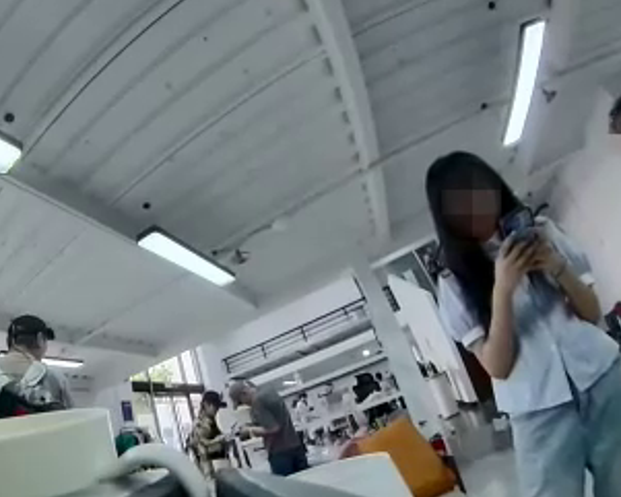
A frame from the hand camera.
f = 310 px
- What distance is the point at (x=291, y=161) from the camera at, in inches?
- approx. 103.8 in
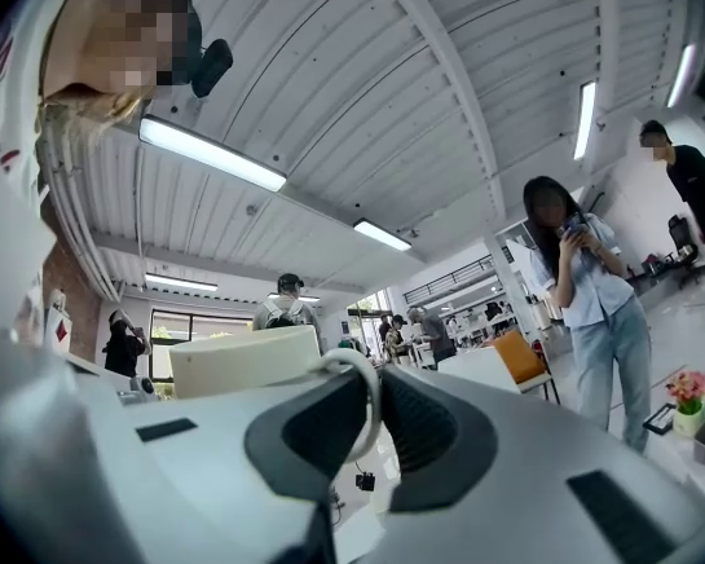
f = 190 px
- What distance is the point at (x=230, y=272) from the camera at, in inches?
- approx. 123.7 in
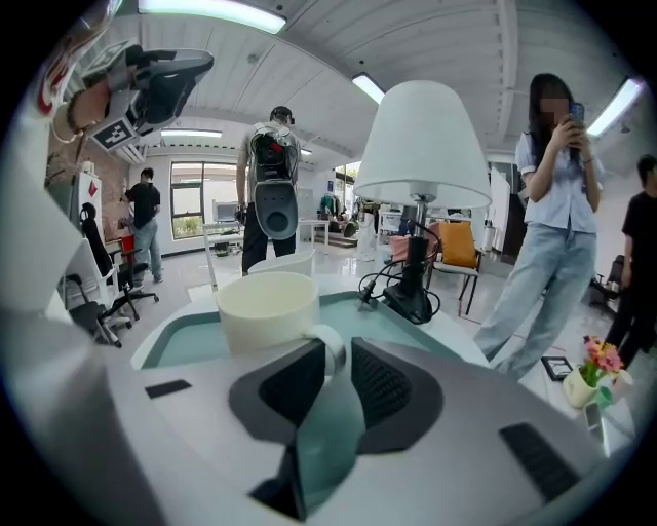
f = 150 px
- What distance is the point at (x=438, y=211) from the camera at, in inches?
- approx. 109.0 in
